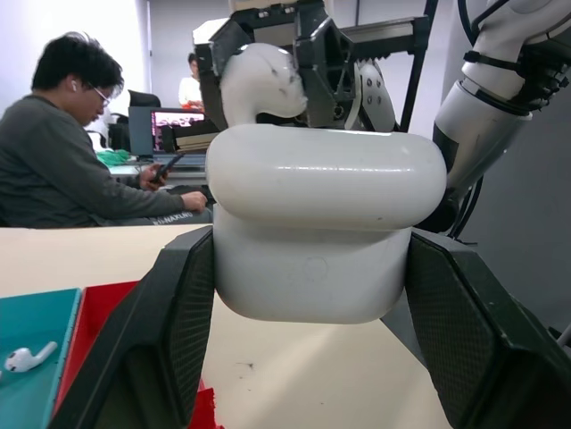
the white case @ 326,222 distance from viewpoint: 0.080 metres.
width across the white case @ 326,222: 0.050 metres.
